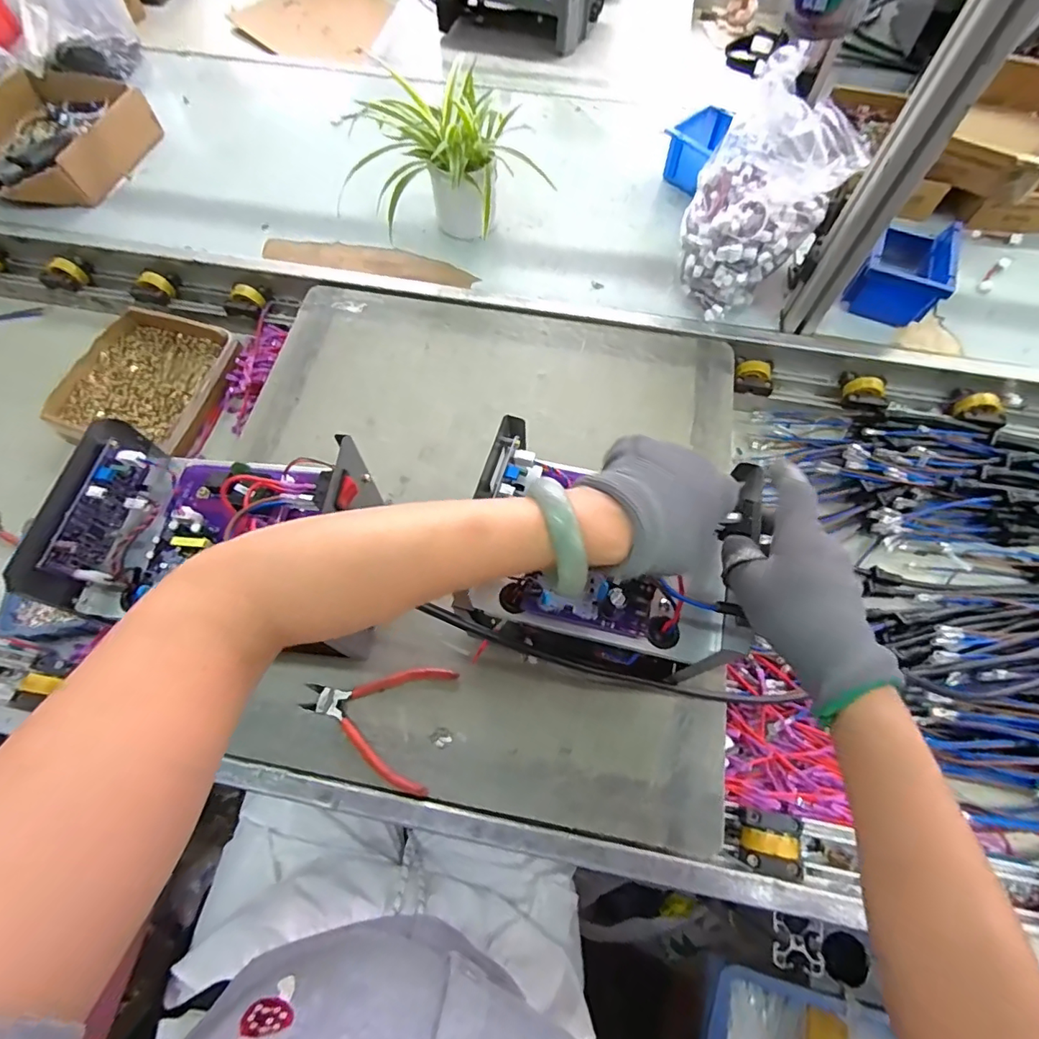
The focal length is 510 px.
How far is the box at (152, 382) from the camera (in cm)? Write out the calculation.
Edges: (66, 373), (215, 423)
Actual size across the view ≈ 22.3 cm
Size in the image = √((215 − 66)² + (423 − 373)²) = 157 px
Distance = focal length × actual size / size in the image = 510 × 22.3 / 157 = 72.4 cm
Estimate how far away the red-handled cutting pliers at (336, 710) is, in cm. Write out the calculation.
Edges: (310, 685), (426, 795)
Actual size across the view ≈ 15.4 cm
Size in the image = √((426 − 310)² + (795 − 685)²) = 160 px
Distance = focal length × actual size / size in the image = 510 × 15.4 / 160 = 49.1 cm
